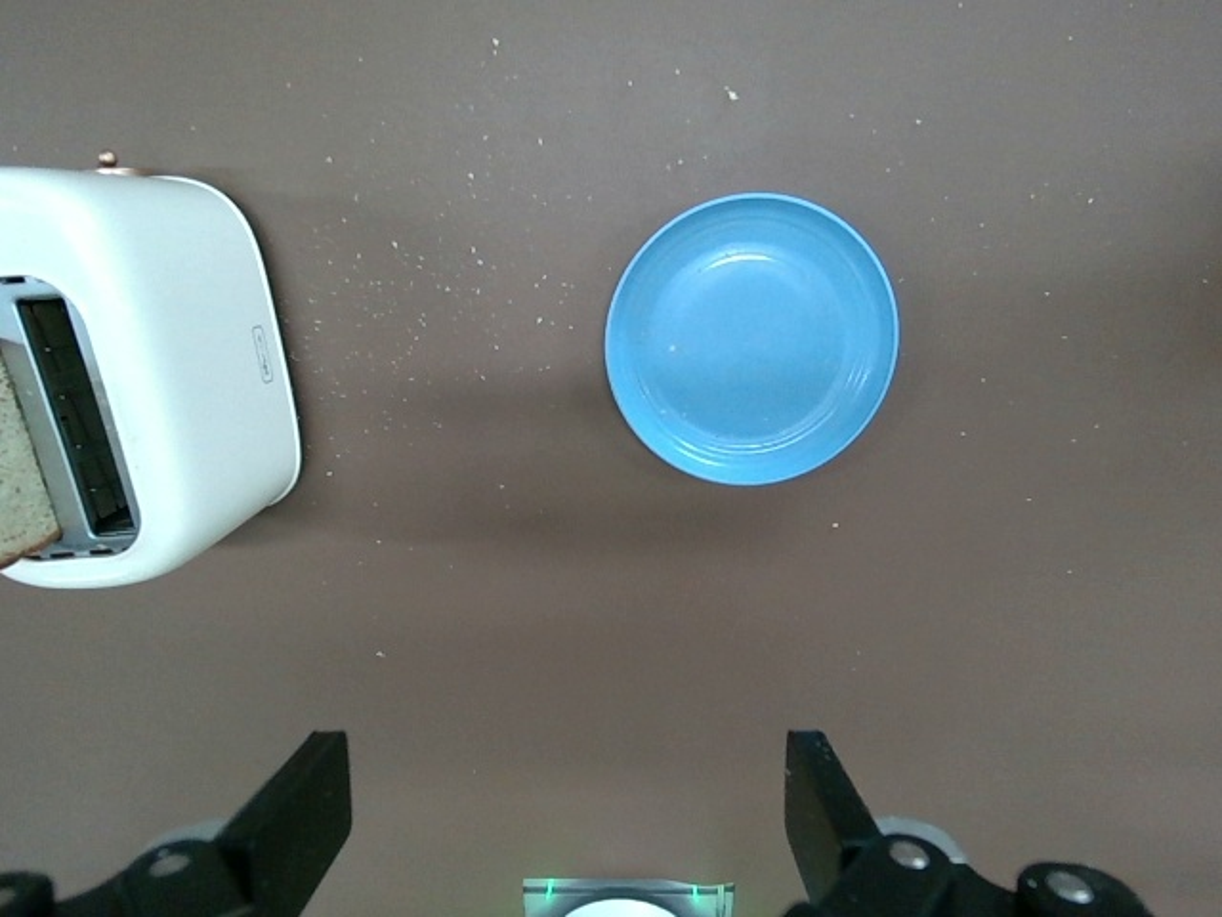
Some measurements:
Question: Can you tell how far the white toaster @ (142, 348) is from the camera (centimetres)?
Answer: 37.6 cm

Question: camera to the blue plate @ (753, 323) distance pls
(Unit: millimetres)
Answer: 512 mm

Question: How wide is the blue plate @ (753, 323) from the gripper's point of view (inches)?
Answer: 7.7 in

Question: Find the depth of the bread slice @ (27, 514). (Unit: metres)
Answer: 0.381 m

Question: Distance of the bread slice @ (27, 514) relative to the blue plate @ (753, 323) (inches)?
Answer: 17.3 in

